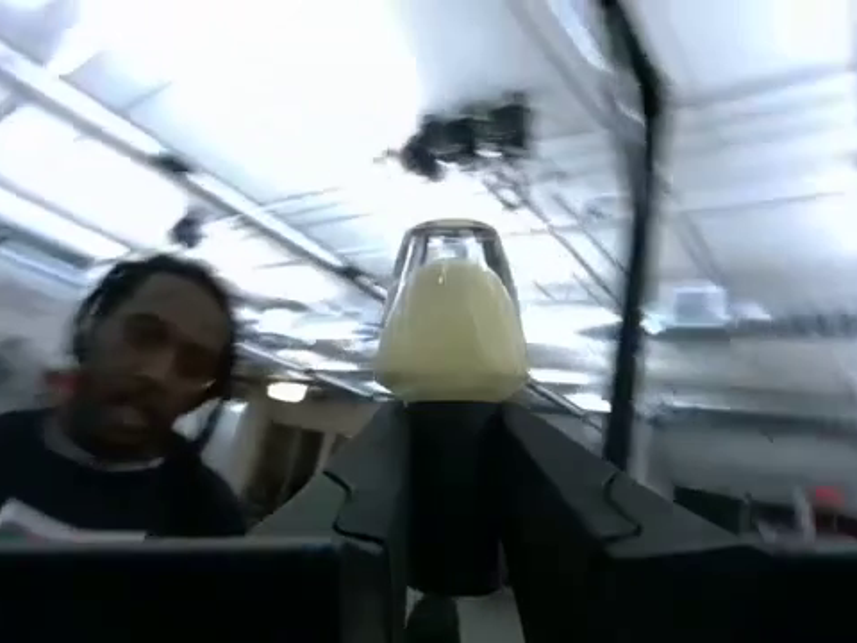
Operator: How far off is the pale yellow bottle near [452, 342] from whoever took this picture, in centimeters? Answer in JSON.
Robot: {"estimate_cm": 9.1}
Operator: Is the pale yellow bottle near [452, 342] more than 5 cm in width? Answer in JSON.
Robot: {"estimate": false}
